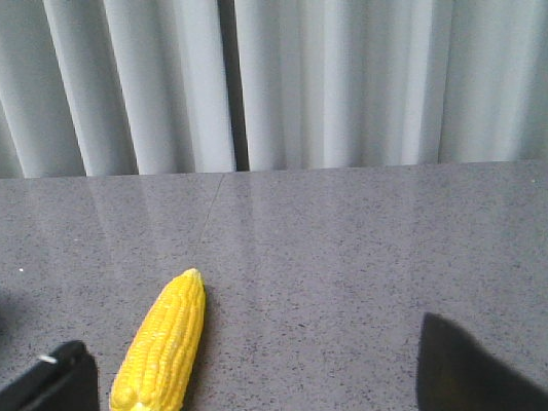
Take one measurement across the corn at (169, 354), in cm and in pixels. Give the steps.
Actual span: about 4.7 cm
Edge pixels: (131, 344), (193, 361)
Span in pixels = sqrt((193 - 131)^2 + (361 - 344)^2) = 64 px
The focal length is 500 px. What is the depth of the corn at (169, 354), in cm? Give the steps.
Distance from the camera = focal length * actual span / span in pixels = 500 * 4.7 / 64 = 36.7 cm
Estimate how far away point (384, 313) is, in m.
0.455
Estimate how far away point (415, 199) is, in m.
0.645
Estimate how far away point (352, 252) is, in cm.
55.0
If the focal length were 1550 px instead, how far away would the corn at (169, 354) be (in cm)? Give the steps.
Distance from the camera = focal length * actual span / span in pixels = 1550 * 4.7 / 64 = 113.8 cm
